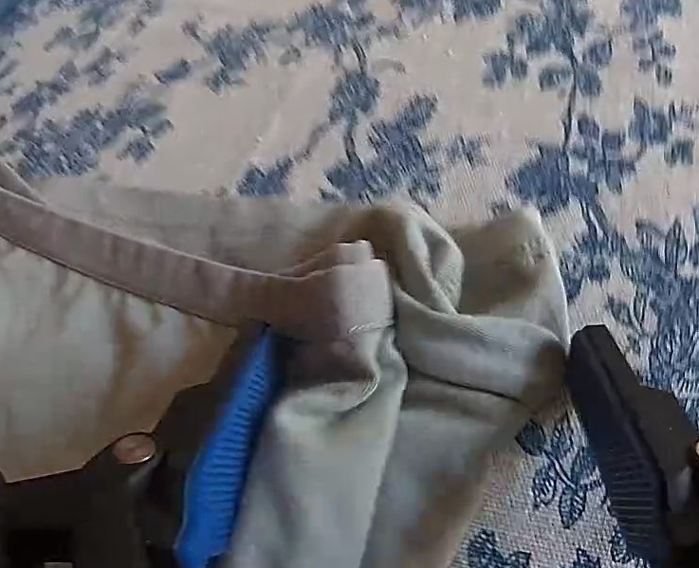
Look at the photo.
What's the depth of the spot at pixel 401,162 in this frame? Reply in plain English. Approximately 16.8 centimeters.
Checking: how far is the spot at pixel 363,31 from my camera right now? Reply in plain English. 20.6 centimeters.
The spot at pixel 5,413 and the spot at pixel 551,129: how much farther off is the second one? Reply in plain English. 2.9 centimeters farther.
